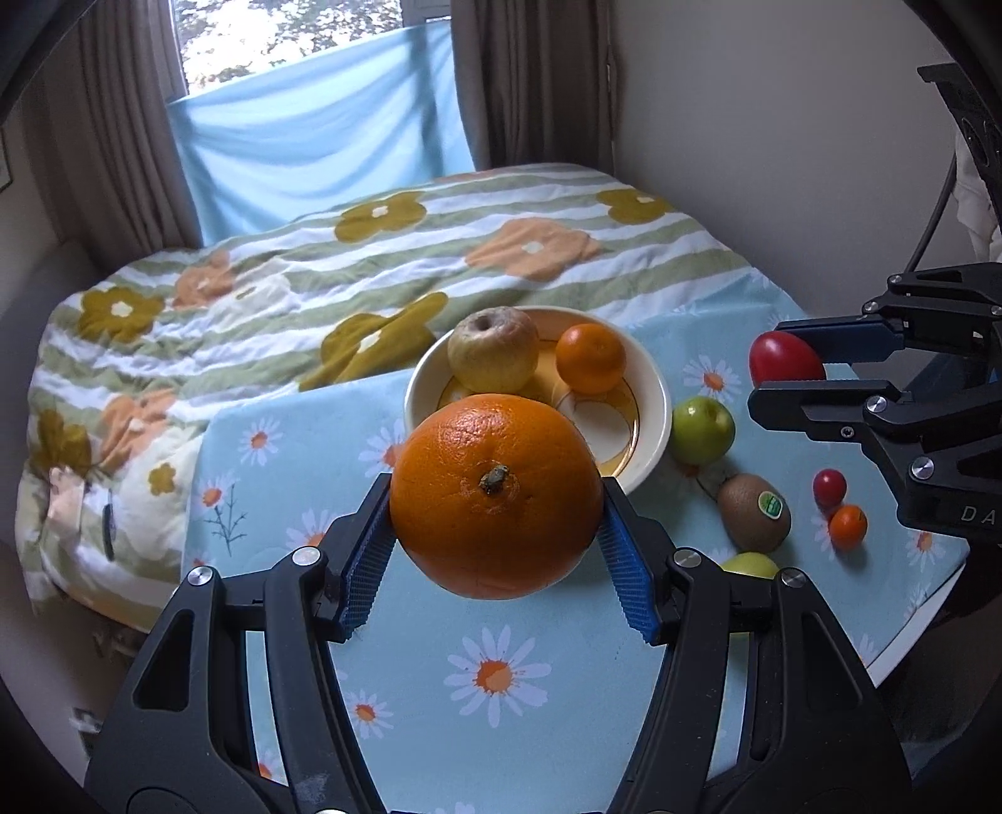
1. If someone accidentally deleted half the image and the cherry tomato seen at x=777, y=357 survived, which half went, left or right?
left
2. Suppose a calibration error shifted a marker from the large orange seen at x=495, y=487 to the cherry tomato seen at x=777, y=357. In which direction is the shift, right or left?
right
3. Would the large orange seen at x=495, y=487 lead if the large orange seen at x=495, y=487 and the green apple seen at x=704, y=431 got reeled in toward the camera together?
yes
4. If the cherry tomato seen at x=777, y=357 and the smaller orange seen at x=589, y=351 were lined up directly in front of the lens without changing how far each is from it, which would stay fully visible, the smaller orange seen at x=589, y=351 or the cherry tomato seen at x=777, y=357?
the cherry tomato
5. Is the green apple neither right of the centre nor in the exact middle of the photo?
no
6. To guard the large orange seen at x=495, y=487 against a sideways collision with the green apple, on which side of the large orange seen at x=495, y=487 should a bumper go, left or right?
right
